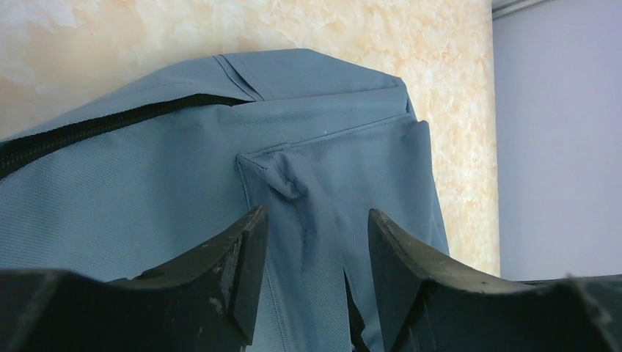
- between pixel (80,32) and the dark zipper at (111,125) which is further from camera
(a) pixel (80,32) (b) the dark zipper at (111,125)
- (a)
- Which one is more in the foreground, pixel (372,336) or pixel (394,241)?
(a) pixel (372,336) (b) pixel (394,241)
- (b)
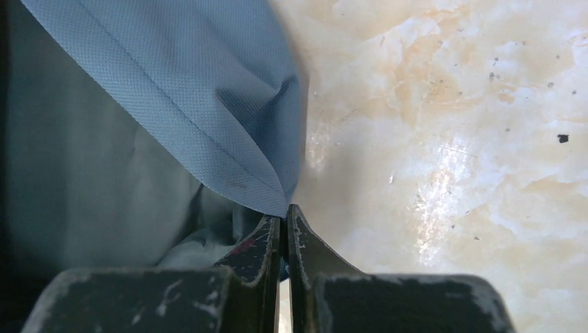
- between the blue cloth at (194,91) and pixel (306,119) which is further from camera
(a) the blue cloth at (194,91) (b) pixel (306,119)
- (b)
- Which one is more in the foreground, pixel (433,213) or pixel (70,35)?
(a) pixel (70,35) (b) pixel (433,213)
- (a)
